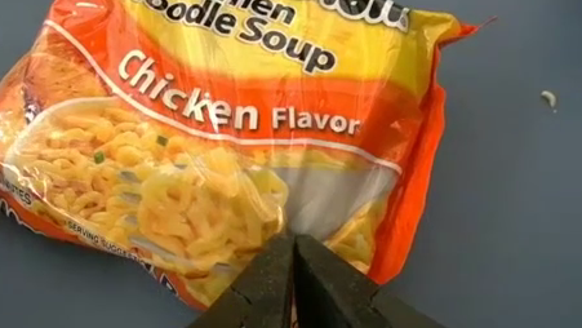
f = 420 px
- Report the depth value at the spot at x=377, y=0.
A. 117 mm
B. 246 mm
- A. 117 mm
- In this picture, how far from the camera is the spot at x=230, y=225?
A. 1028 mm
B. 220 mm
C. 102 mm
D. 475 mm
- C. 102 mm
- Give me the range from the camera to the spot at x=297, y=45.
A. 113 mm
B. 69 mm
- A. 113 mm
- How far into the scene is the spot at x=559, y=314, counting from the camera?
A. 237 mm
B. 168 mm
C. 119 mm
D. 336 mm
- C. 119 mm
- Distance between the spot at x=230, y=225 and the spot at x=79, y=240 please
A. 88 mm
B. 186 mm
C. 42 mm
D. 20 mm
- C. 42 mm
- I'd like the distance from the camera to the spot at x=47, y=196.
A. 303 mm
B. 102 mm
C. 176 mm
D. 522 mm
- B. 102 mm
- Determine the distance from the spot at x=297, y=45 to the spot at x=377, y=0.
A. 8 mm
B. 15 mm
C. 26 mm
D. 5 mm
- C. 26 mm
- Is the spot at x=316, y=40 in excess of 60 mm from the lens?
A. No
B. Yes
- B. Yes
